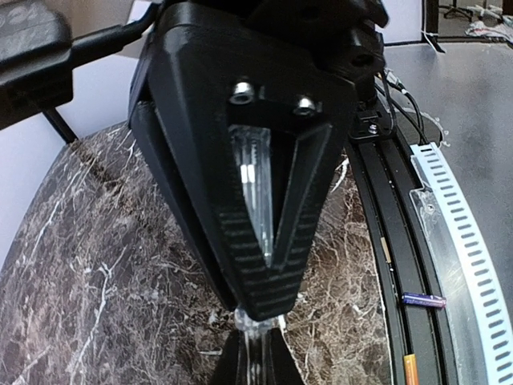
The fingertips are 157 mm off the tabletop.
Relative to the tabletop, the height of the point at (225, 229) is 205 mm.
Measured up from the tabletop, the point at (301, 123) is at 207 mm.
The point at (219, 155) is 219 mm above the tabletop.
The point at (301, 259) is 183 mm above the tabletop.
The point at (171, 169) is 208 mm above the tabletop.
